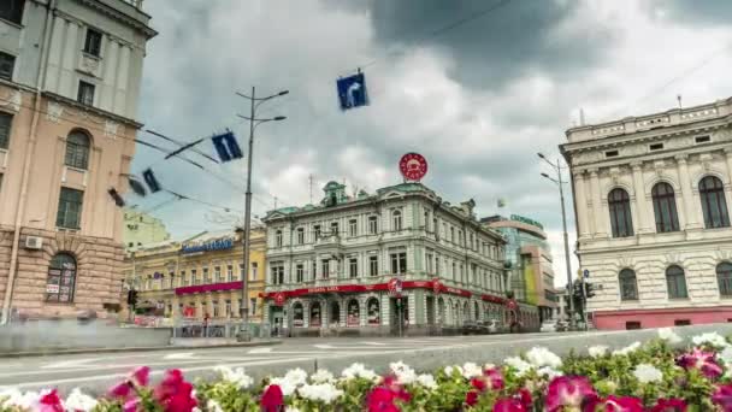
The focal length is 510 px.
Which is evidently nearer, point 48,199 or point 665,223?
point 48,199

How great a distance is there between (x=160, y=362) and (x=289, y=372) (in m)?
8.67

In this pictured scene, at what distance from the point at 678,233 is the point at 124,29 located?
30756 millimetres

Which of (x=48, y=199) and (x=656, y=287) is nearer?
(x=48, y=199)

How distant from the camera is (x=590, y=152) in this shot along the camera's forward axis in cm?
3067

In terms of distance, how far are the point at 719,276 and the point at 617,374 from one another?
27.7 metres

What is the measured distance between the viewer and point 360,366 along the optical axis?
3439 mm

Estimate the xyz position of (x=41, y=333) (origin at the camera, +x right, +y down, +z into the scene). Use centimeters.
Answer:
(-1023, 400, 1606)

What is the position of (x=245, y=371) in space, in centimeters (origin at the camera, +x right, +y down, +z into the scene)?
(-79, 108, 334)

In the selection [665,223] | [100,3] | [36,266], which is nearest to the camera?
[36,266]

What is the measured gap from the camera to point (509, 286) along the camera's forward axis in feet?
204

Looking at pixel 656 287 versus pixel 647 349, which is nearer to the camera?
pixel 647 349

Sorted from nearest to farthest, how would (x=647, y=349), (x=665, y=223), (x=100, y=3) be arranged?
(x=647, y=349), (x=100, y=3), (x=665, y=223)

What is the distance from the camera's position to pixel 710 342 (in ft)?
18.7

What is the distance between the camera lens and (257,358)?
10812 mm

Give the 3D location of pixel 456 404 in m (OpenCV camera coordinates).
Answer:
(0.54, 1.17, 3.00)

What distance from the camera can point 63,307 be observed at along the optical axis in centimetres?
2092

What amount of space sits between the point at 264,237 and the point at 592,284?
32433mm

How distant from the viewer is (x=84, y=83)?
76.4 ft

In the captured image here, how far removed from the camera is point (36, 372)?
8133mm

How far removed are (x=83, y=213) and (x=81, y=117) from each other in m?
4.32

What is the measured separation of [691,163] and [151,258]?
169ft

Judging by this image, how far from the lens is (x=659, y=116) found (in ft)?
96.9
